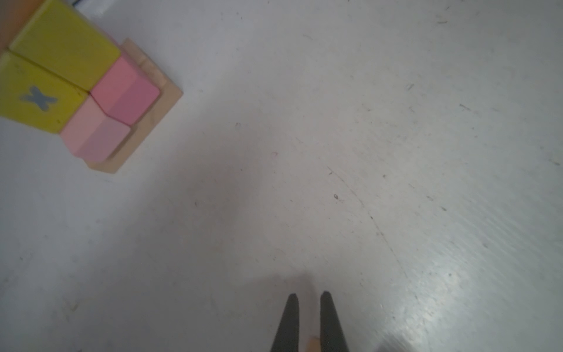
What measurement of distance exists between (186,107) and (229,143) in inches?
1.80

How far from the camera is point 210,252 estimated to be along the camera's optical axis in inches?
4.81

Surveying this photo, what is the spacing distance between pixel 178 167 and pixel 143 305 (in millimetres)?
85

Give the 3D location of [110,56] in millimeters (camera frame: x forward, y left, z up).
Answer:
(117, 114, 75)

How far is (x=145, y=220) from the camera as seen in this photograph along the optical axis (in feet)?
0.440

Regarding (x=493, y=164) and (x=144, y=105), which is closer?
(x=493, y=164)

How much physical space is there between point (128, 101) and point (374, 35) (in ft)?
0.516

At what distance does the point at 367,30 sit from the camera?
0.124 metres

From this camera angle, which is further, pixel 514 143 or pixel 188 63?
pixel 188 63

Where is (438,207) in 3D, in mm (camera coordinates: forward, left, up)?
(103, -70, -7)

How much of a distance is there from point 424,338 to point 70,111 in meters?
0.227

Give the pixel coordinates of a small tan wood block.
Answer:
(314,344)

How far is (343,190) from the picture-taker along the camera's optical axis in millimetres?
113

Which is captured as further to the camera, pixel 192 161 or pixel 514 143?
pixel 192 161

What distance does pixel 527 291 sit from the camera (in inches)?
3.57

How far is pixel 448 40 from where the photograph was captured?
0.375ft

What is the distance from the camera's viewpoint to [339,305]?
10.4cm

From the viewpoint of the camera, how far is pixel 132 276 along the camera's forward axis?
5.10 inches
